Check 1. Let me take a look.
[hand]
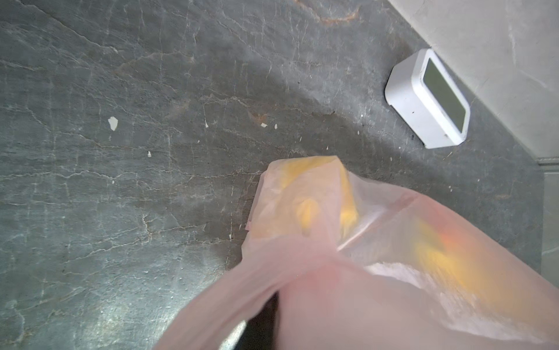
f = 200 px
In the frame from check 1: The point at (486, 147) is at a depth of 431 mm.
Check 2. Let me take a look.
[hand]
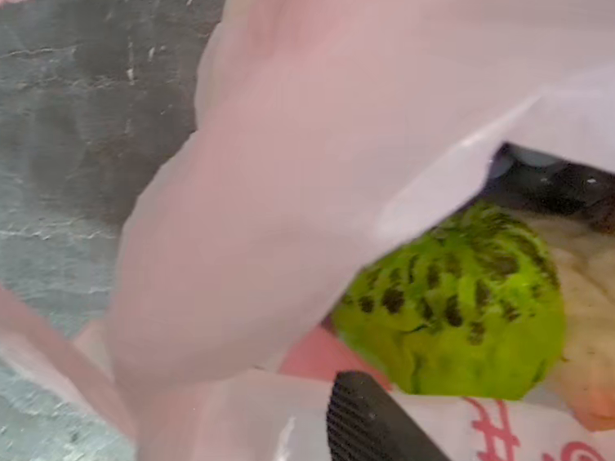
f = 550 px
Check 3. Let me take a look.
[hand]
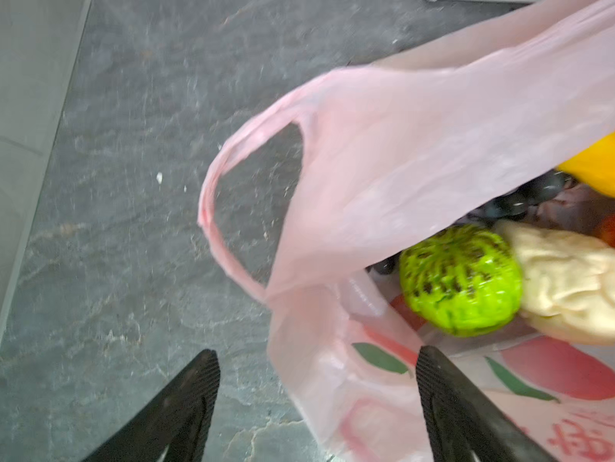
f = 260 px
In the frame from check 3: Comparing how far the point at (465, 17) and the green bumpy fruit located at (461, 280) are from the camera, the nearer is the green bumpy fruit located at (461, 280).
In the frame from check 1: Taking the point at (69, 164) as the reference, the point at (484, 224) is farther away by 259 mm.
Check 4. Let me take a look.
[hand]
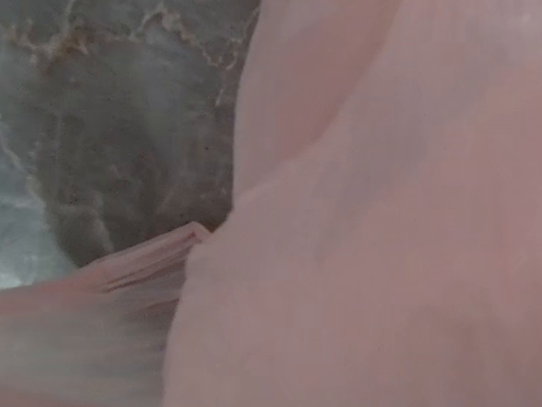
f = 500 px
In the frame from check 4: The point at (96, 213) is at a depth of 109 mm.
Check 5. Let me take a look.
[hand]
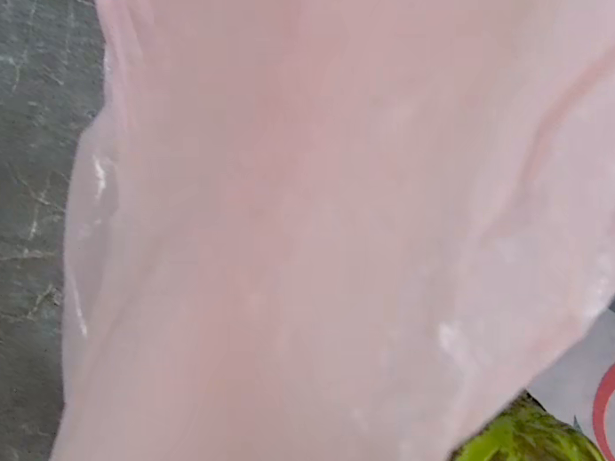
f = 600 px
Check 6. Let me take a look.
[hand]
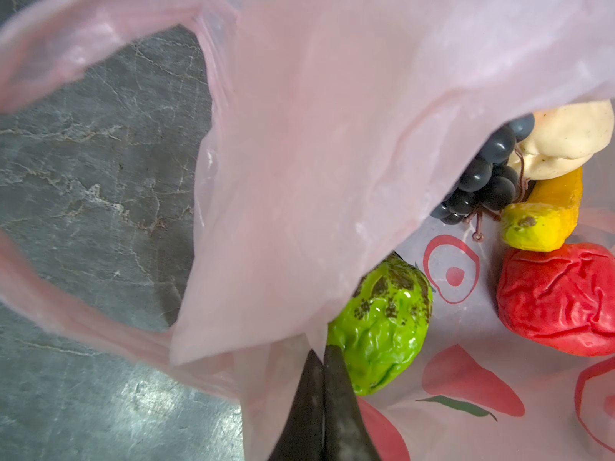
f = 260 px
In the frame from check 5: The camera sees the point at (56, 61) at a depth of 166 mm.
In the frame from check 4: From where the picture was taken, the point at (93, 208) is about 109 mm away.
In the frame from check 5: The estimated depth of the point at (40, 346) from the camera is 148 mm.
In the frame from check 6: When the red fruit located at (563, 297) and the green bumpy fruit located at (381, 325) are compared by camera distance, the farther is the red fruit.
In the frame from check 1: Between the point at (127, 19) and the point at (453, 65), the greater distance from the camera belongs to the point at (453, 65).
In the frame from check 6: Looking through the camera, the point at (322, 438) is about 67 mm away.
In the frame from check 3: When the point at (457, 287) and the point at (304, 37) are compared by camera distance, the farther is the point at (304, 37).
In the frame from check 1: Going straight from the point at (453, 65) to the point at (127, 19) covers 538 mm.
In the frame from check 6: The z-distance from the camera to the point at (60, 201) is 137 mm.
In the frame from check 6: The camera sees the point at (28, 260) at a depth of 132 mm.
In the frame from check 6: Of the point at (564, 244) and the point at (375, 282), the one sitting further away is the point at (564, 244).
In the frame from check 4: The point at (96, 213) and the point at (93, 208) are 1 mm apart.
